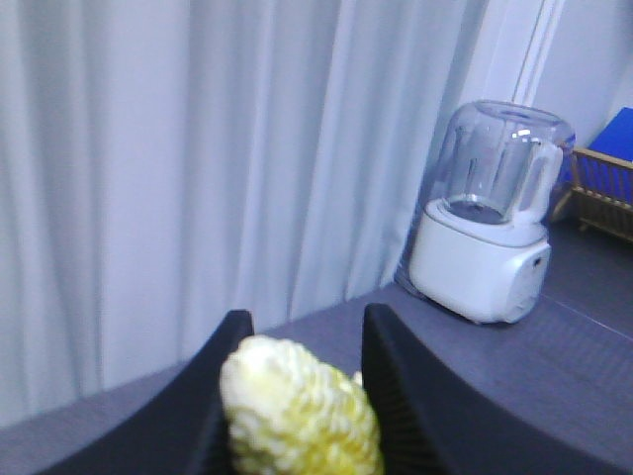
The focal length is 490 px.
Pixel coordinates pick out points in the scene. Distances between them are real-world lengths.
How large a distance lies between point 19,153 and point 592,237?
139.6cm

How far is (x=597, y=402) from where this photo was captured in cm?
74.8

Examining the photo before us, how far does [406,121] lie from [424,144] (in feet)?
0.213

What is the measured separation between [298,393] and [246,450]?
0.045 feet

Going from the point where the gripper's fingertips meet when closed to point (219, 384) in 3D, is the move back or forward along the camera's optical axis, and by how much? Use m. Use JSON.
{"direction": "back", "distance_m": 0.038}

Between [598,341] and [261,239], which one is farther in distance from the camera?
[598,341]

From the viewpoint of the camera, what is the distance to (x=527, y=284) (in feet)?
2.864

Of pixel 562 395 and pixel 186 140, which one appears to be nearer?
pixel 186 140

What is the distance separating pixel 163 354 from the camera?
2.257ft

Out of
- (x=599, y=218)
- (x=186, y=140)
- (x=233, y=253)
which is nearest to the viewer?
(x=186, y=140)

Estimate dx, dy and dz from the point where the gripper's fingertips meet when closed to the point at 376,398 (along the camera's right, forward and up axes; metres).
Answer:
(0.014, -0.020, -0.007)

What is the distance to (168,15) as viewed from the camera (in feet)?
1.678

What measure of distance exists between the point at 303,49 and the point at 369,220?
335 millimetres

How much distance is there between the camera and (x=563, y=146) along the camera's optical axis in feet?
2.837

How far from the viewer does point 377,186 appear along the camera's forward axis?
84.6 centimetres

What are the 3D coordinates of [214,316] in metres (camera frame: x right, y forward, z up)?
(-0.135, 0.736, -0.149)

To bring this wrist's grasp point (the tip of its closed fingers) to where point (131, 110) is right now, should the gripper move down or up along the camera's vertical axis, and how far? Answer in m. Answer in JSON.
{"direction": "up", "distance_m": 0.144}

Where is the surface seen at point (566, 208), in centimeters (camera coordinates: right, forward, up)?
(73.8, 139.8, 2.3)

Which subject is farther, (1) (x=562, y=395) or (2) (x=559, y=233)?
(2) (x=559, y=233)

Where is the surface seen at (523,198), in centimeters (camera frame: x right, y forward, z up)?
(39.7, 89.6, 3.3)

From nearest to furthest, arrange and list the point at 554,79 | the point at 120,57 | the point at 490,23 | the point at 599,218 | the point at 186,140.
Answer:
the point at 120,57
the point at 186,140
the point at 490,23
the point at 554,79
the point at 599,218

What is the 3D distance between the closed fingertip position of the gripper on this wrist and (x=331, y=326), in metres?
0.744

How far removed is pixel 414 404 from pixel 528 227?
2.941 ft

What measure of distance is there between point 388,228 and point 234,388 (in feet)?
2.819

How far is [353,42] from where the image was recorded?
27.31 inches

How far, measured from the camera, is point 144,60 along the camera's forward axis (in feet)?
1.696

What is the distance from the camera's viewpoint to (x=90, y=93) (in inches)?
19.94
